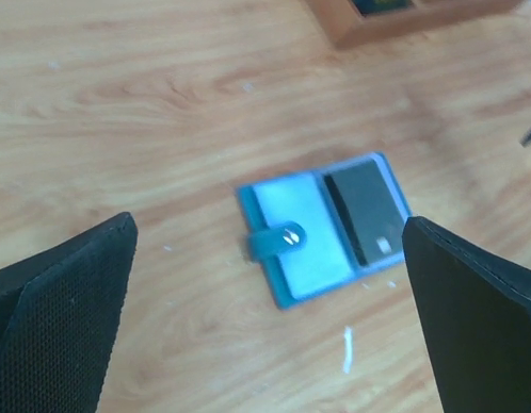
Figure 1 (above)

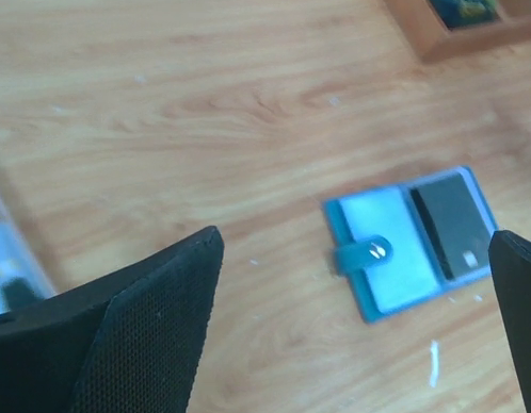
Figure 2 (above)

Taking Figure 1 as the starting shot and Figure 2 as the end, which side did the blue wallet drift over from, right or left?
Left
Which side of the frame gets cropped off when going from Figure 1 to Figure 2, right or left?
Right
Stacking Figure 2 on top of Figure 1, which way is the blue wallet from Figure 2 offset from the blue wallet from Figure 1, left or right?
Right
